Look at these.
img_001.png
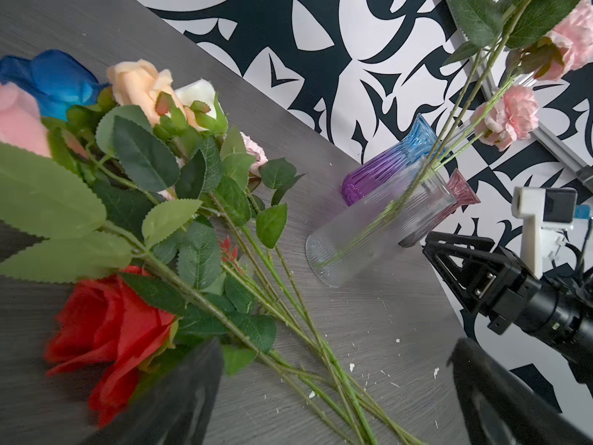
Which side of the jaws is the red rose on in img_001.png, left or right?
left
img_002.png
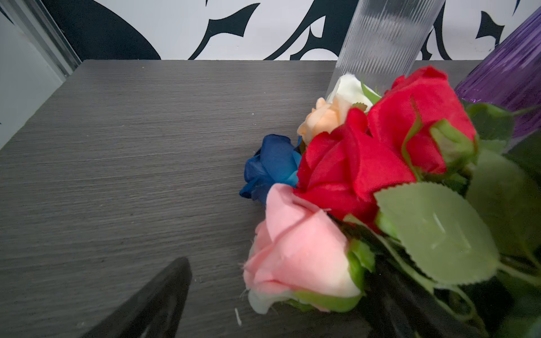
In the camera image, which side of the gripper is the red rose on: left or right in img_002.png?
right
